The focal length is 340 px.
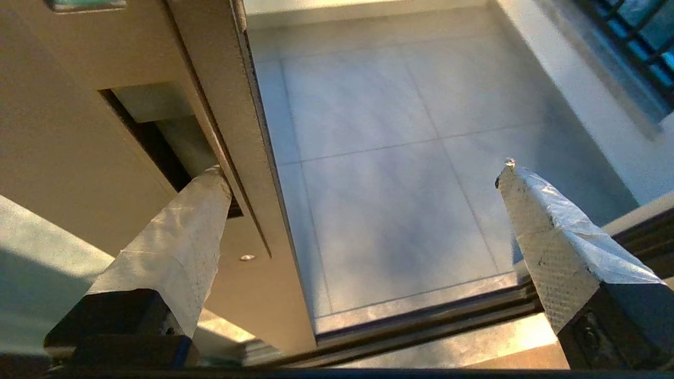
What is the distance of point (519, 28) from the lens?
5.611ft

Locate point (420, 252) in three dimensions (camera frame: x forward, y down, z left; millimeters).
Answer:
(1237, 206, -302)

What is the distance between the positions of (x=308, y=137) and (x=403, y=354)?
0.89 meters

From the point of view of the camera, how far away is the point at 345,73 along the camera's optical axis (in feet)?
5.26

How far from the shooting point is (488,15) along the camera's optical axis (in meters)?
1.85

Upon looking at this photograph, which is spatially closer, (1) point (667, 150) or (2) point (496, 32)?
(1) point (667, 150)

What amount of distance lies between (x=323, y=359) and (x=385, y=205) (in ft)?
1.94

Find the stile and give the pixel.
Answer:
(231, 106)

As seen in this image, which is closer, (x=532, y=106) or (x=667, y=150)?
(x=667, y=150)

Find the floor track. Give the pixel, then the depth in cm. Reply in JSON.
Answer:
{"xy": [421, 326], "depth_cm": 110.2}

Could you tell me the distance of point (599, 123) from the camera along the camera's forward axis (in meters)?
1.40

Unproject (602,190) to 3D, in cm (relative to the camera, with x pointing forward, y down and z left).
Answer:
(138.3, -2.2, -108.5)

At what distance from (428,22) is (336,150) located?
957mm

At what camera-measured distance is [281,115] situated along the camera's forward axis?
4.842 ft

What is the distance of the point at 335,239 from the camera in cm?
124.4

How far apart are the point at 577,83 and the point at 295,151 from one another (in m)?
1.25

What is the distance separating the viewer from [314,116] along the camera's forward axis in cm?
148.4

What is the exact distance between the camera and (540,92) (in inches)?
63.44
